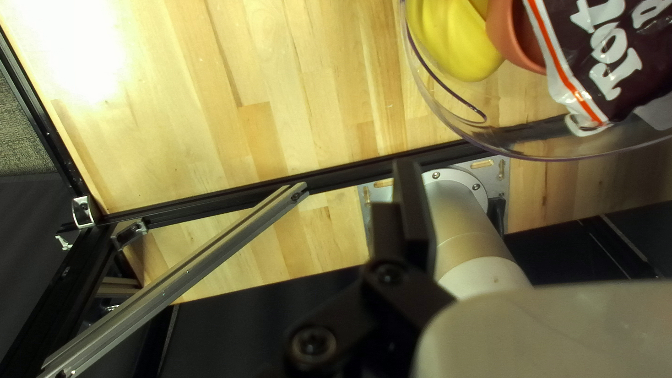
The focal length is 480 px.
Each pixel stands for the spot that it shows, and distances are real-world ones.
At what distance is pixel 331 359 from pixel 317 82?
0.45 meters

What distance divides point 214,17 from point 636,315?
1.527ft

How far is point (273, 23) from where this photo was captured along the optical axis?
0.48m

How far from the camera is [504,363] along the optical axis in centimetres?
6.7

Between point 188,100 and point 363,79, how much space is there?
18.4 centimetres

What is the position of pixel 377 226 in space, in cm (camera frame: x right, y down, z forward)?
(1.1, 1.0, 12.4)

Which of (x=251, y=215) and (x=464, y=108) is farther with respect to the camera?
(x=251, y=215)

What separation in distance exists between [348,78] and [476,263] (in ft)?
0.75

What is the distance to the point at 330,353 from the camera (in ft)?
0.30

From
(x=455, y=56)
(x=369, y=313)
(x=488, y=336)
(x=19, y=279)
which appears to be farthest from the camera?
(x=19, y=279)

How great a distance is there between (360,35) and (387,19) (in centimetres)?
3.0

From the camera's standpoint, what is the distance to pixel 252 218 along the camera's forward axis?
51.1 centimetres

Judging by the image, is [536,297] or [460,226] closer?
[536,297]

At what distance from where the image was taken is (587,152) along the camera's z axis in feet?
1.08

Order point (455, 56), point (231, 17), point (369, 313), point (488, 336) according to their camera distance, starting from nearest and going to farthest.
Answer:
point (488, 336), point (369, 313), point (455, 56), point (231, 17)

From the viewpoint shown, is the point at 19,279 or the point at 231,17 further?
the point at 19,279

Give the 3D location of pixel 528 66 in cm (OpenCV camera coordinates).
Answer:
(12.4, -7.9, 31.2)

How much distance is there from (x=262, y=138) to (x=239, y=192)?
2.82 inches

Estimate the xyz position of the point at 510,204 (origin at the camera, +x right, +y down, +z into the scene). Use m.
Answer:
(0.225, 0.020, 0.619)

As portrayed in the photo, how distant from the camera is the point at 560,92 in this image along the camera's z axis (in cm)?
31.2

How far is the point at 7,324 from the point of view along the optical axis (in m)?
0.96

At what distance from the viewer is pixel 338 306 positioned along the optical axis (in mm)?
101

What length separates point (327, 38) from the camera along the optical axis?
490 millimetres
